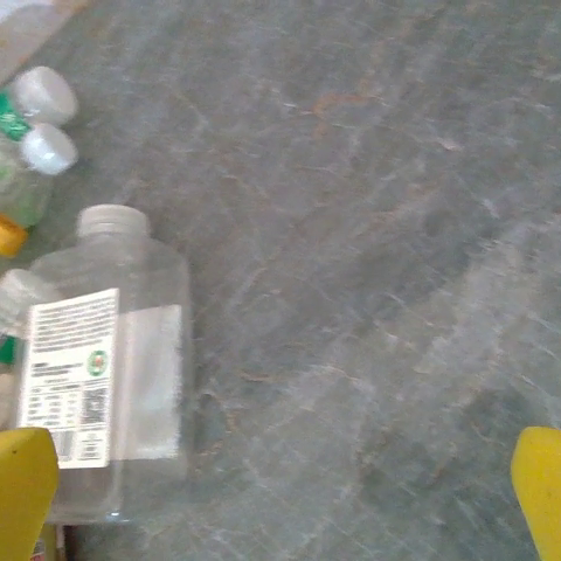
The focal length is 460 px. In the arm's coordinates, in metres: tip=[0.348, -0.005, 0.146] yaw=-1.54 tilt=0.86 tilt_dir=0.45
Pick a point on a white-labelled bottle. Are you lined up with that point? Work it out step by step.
White-labelled bottle: pixel (110, 387)
Spot straight below the gripper: (406, 434)
Offset right in the picture: about -0.122 m
Offset up in the picture: about 0.021 m
Picture right, in the arm's axes = (cos(yaw), sin(yaw)) = (cos(-1.54), sin(-1.54)) = (0.031, -1.000)
Picture up, in the arm's axes = (-sin(yaw), cos(yaw)) = (1.000, 0.031)
Move = offset right * picture right + offset up * picture up = -0.122 * (0.031, -1.000) + 0.021 * (1.000, 0.031) = (0.017, 0.123) m
Goal = tip + move = (0.348, -0.005) + (0.017, 0.123) = (0.365, 0.118) m
Distance to move = sqrt(0.017^2 + 0.123^2) = 0.124 m
Lined up (within 0.02 m)? 0.124 >= 0.02, so no
